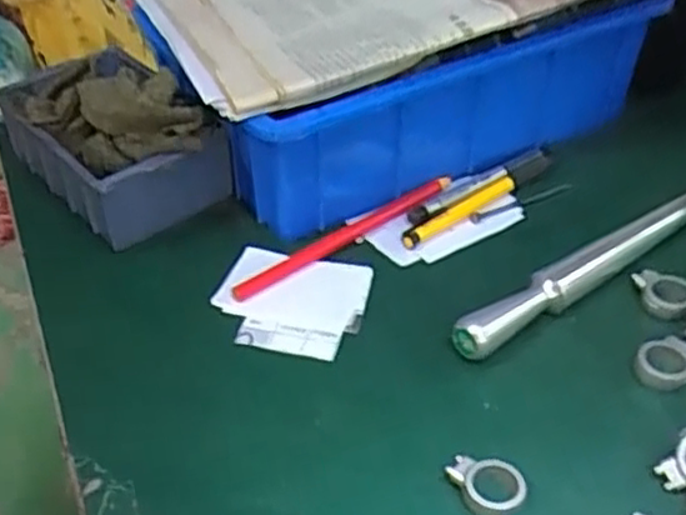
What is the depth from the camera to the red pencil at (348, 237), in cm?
46.7
